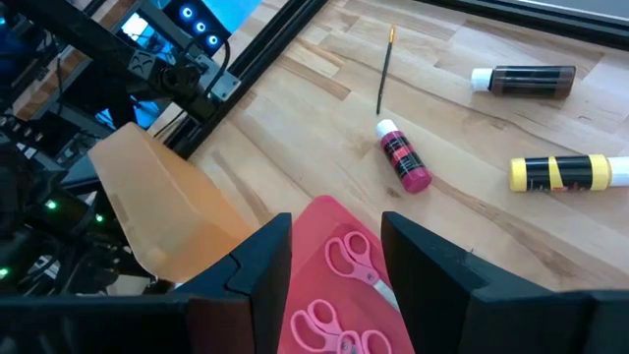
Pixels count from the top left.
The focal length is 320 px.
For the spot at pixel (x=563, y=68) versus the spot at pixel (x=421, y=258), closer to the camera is the spot at pixel (x=421, y=258).
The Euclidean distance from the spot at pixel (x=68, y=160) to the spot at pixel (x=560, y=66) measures 200 centimeters.
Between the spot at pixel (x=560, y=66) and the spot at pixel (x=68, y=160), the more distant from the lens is the spot at pixel (x=68, y=160).
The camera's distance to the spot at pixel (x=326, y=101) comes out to 52 centimeters.
